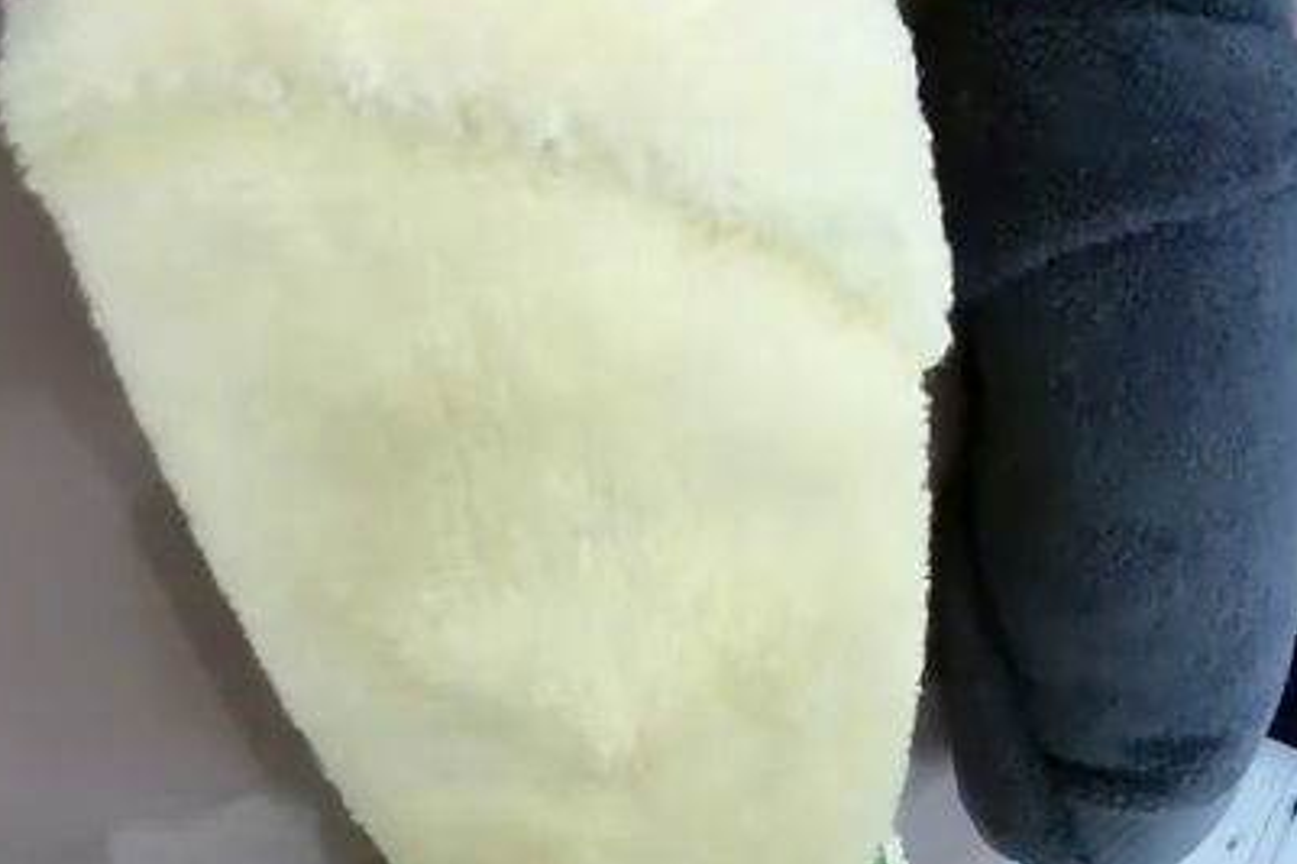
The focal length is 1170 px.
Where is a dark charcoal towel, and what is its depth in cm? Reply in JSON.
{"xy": [1143, 150], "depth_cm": 16.3}
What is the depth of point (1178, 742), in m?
0.22
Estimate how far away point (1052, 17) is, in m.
0.17
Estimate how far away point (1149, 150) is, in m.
0.16
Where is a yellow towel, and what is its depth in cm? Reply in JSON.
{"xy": [460, 95], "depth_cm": 6.9}
